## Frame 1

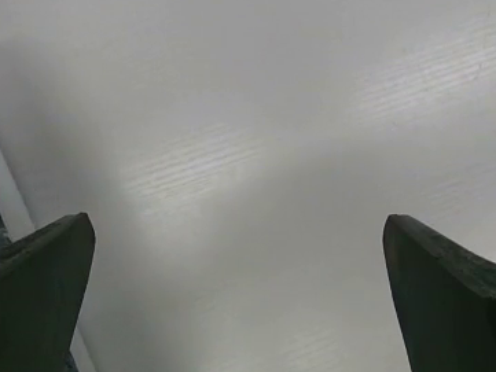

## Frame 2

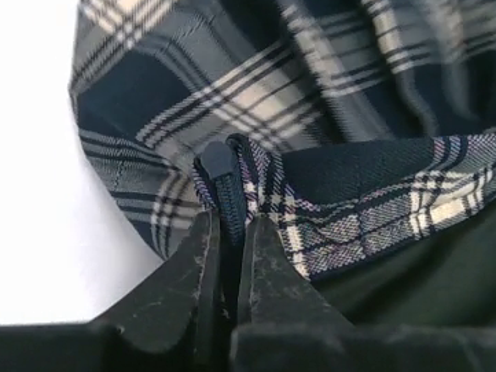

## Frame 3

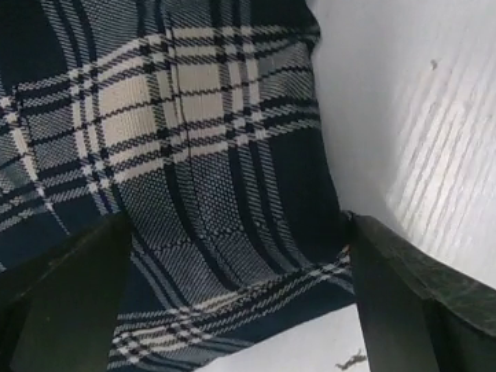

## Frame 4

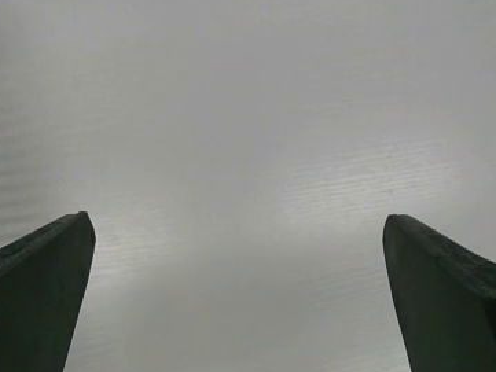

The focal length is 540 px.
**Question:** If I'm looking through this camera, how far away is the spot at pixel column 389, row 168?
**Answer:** 15.4 in.

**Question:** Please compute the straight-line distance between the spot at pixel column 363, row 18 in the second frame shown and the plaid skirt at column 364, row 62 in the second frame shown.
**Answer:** 0.8 in.

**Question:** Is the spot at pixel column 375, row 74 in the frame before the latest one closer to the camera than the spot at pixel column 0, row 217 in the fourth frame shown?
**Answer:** Yes.

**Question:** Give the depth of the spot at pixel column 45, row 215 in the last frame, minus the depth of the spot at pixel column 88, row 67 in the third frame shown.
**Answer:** 7.8 in.

